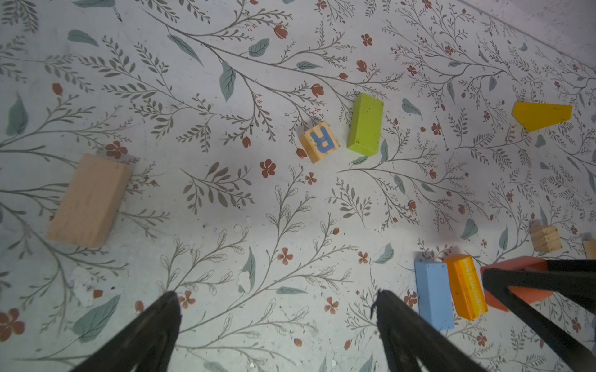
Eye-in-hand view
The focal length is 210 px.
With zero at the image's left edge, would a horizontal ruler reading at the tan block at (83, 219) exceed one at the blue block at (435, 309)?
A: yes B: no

B: no

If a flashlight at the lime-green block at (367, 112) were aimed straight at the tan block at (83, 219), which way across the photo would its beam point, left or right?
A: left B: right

A: left

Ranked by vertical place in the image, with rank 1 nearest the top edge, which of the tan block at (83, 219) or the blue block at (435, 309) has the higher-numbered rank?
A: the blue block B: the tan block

A: the blue block

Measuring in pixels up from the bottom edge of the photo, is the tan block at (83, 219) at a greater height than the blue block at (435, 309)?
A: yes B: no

A: yes

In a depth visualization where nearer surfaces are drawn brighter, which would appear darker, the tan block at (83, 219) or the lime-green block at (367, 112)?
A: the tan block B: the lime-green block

B: the lime-green block

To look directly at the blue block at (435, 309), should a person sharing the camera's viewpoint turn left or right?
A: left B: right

B: right

